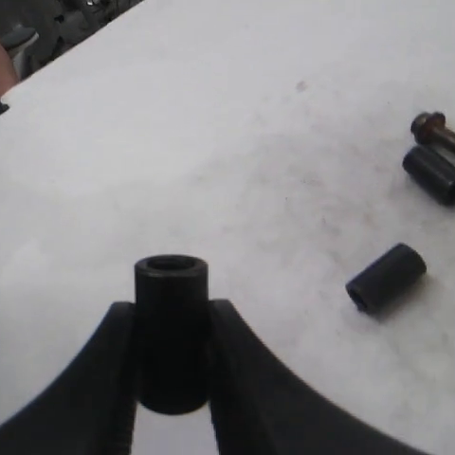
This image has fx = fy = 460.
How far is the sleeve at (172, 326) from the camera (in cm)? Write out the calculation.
Physical size ≈ 3.9 cm
Endpoints: (172, 254), (172, 414)
Size in pixels = 414 - 254 = 160 px
Distance from the camera = focal length * physical size / size in pixels = 460 * 3.9 / 160 = 11.2 cm
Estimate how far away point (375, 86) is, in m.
0.339
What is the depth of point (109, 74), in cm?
56.0
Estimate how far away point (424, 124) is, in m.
0.274
